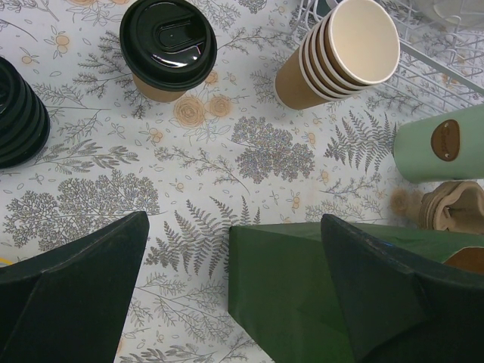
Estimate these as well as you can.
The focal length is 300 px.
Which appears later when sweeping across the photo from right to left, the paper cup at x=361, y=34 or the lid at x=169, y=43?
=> The lid
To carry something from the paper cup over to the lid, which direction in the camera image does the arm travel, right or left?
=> Left
